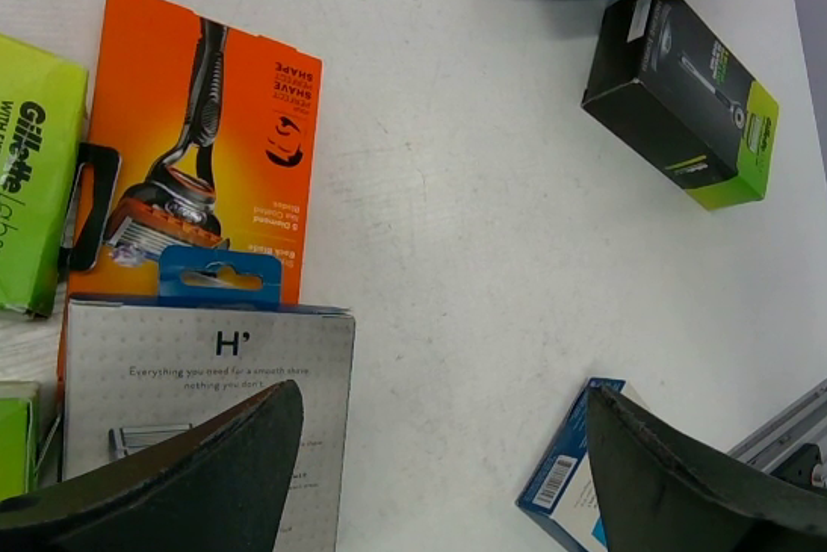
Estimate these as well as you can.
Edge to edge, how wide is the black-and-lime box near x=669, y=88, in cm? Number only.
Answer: 11.0
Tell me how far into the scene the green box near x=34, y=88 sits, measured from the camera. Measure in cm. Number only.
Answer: 21.7
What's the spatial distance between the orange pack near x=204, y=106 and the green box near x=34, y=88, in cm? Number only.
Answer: 7.3
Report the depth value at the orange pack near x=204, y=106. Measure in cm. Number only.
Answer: 27.8
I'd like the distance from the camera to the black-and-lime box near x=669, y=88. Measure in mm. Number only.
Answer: 437
